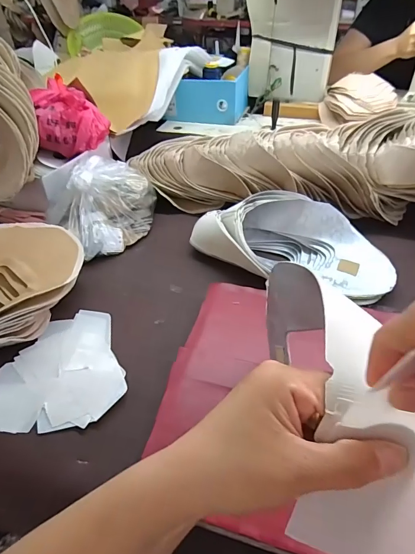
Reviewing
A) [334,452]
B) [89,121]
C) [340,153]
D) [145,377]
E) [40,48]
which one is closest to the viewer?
[334,452]

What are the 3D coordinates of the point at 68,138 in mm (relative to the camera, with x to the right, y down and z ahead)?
(-278, -276, 709)

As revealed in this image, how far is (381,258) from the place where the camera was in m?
0.567

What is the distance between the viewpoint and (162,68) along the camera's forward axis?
0.806 metres

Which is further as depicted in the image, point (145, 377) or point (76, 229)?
point (76, 229)

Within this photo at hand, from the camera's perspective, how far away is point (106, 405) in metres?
0.409

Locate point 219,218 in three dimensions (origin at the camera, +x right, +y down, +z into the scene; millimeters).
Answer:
(20, -96, 586)

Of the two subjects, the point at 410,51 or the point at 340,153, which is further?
the point at 410,51

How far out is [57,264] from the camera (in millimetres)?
538

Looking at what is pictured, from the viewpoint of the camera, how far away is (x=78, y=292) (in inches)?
21.44

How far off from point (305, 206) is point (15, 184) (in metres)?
0.467

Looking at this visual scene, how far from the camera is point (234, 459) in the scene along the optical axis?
0.167 m

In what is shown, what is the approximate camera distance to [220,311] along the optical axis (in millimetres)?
487

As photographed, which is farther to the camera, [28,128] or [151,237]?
[151,237]

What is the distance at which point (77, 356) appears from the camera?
1.520ft

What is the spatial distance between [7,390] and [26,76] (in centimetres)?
74.5

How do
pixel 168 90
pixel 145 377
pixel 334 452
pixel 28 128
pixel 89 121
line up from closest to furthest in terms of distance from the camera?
pixel 334 452, pixel 145 377, pixel 28 128, pixel 89 121, pixel 168 90

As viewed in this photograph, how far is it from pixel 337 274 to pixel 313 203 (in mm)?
126

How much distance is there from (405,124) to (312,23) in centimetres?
39.7

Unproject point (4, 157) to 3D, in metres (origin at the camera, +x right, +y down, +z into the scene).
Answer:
(-0.325, -0.192, 0.568)

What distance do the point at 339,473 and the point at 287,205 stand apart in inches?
18.99

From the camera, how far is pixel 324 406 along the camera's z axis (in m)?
0.178

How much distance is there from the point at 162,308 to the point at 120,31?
3.627 ft
